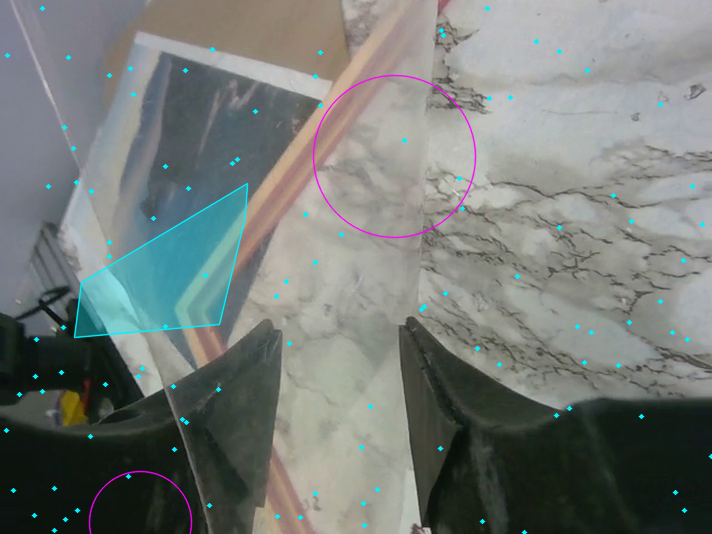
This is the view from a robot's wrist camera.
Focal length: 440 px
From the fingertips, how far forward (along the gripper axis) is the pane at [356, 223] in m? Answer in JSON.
{"value_m": 0.147}
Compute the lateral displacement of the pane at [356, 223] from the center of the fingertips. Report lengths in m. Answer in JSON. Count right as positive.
{"right_m": 0.004}
